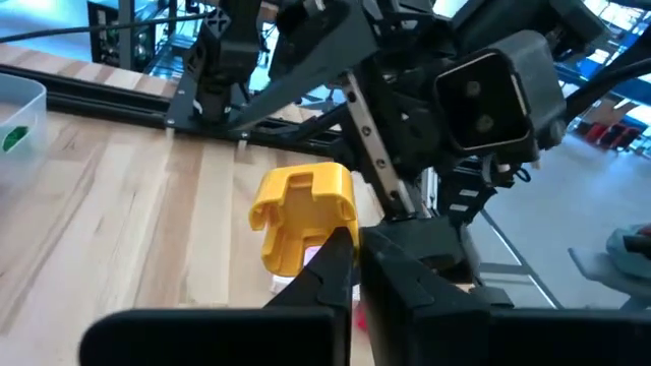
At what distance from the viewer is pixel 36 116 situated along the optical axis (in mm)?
342

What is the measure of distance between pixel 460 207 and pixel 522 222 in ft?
6.64

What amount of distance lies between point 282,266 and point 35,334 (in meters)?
0.26

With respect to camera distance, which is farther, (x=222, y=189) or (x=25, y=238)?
(x=222, y=189)

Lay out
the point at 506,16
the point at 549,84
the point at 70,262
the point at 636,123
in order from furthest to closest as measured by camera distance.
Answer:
the point at 636,123 > the point at 70,262 > the point at 506,16 > the point at 549,84

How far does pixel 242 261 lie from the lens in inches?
13.92

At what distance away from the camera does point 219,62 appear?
17.05 inches

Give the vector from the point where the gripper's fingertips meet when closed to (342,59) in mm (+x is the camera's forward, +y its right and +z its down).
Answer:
(43, -3, -78)

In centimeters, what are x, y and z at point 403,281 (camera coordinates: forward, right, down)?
(6.9, 1.6, 2.0)

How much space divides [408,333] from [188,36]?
303.1cm

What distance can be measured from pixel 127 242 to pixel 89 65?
1.424 feet

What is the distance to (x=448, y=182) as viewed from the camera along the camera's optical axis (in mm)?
677

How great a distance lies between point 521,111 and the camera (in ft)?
0.49

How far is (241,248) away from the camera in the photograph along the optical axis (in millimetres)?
368

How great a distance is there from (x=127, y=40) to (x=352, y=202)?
1.84 metres

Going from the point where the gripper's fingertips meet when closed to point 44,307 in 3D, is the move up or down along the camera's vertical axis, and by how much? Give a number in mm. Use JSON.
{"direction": "down", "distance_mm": 78}

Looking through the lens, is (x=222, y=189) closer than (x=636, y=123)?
Yes

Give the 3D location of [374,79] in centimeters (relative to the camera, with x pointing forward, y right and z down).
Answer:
(17.6, 2.5, -5.7)

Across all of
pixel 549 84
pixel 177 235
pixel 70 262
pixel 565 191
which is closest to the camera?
pixel 549 84

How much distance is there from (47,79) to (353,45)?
21.23 inches

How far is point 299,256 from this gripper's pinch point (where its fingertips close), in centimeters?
2.0

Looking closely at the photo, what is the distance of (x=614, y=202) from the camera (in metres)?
3.22

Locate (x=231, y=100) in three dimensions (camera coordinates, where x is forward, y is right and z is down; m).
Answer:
(0.516, -0.151, -0.135)

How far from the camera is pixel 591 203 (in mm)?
3028

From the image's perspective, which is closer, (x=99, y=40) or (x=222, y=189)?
(x=222, y=189)

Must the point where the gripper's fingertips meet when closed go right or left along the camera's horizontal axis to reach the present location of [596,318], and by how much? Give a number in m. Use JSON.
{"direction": "right", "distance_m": 0.019}

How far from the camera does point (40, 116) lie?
0.35 meters
